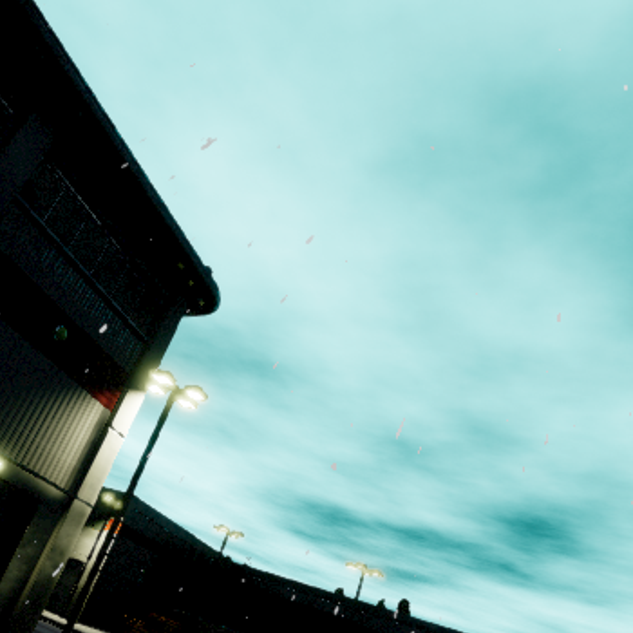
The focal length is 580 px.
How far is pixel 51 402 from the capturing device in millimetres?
16339

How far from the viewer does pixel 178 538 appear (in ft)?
180

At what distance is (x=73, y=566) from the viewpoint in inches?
1802

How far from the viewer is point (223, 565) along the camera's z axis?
205 feet

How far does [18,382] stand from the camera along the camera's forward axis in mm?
15263

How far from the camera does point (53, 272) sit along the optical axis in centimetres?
1628

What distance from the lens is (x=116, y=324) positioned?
61.7ft

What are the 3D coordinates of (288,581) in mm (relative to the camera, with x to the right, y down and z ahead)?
(-3350, 29649, 61537)

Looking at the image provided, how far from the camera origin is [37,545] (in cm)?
1597

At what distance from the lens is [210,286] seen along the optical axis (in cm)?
2157

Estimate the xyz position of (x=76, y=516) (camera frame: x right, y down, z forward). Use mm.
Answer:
(-7664, 6406, 17143)
